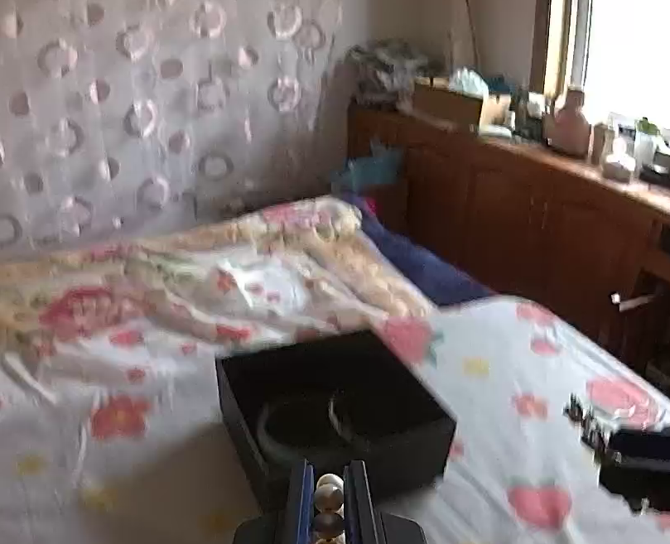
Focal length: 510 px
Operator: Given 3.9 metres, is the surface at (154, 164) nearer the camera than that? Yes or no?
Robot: yes
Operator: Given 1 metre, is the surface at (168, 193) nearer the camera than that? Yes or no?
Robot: no
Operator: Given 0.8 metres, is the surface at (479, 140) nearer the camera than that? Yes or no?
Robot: no
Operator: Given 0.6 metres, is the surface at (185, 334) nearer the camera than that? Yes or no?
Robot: no
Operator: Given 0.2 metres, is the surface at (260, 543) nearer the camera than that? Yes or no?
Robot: yes
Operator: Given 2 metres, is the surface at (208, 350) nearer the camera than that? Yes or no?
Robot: yes
